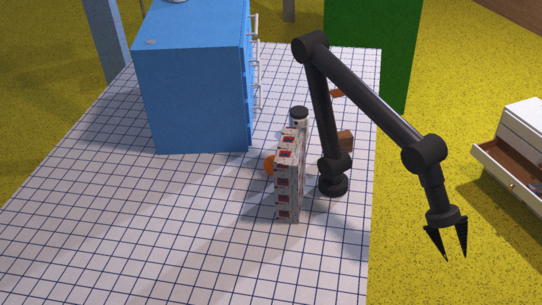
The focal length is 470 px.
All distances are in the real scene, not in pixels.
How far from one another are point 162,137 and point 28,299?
596 millimetres

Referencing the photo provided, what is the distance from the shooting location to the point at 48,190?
56.56 inches

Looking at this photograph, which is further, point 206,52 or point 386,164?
point 386,164

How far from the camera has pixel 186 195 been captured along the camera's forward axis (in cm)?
139.6

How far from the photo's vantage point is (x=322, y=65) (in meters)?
1.153

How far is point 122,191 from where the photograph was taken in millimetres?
1421

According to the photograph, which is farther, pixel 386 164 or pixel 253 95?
pixel 386 164

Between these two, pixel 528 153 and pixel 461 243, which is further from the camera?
pixel 528 153

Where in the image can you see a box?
(290,174)

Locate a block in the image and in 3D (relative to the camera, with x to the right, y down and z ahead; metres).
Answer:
[346,140], at (0.239, -0.039, 1.480)

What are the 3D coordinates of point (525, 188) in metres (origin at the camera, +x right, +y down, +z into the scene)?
(1.260, 0.178, 2.305)

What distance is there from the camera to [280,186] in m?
1.209

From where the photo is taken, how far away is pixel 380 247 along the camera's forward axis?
7.847ft

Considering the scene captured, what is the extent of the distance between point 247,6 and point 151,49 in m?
0.413

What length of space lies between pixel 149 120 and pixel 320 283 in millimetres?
725

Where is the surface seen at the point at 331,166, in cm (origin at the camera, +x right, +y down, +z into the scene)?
(16.7, 3.9, 129.0)

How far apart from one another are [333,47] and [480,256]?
127.4 cm

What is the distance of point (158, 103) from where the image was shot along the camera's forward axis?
1.415 metres

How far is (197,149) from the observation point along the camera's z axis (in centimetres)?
153.2
